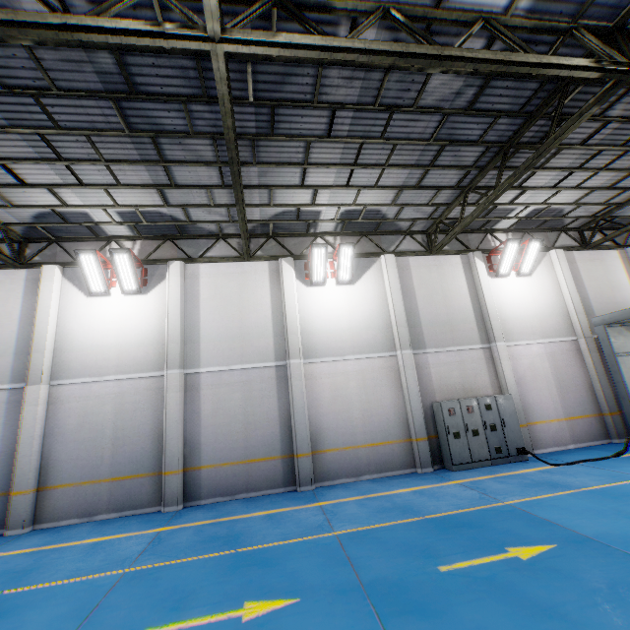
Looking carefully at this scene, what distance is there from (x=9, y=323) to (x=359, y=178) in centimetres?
1217

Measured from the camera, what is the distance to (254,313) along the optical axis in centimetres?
1142

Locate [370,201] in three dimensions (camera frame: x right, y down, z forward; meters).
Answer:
(1.94, -3.98, 11.02)

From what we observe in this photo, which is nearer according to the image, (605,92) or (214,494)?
(605,92)

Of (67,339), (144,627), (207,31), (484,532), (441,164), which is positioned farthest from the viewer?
(67,339)

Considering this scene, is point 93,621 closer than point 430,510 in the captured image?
Yes

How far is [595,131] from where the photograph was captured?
8.84m

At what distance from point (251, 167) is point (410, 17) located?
4948mm

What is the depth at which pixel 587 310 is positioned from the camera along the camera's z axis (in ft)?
44.2

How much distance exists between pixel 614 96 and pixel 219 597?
532 inches

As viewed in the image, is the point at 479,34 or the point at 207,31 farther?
the point at 479,34

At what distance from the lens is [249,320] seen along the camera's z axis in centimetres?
1133

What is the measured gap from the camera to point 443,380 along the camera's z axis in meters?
11.7

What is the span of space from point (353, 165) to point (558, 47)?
4.77 m

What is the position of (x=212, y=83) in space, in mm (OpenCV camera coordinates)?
(-2118, -4772, 6484)

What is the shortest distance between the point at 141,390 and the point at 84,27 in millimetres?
9022

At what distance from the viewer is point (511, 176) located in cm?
884

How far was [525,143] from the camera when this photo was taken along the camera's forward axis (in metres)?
9.02

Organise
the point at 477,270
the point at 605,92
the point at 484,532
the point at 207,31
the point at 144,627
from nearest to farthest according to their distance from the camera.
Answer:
the point at 144,627, the point at 207,31, the point at 484,532, the point at 605,92, the point at 477,270

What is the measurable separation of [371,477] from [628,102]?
41.6 ft

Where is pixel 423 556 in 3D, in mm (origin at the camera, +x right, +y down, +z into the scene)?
(1822, 4049, 5277)

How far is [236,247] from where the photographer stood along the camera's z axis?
39.6ft

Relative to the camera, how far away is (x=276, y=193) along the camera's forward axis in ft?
33.1
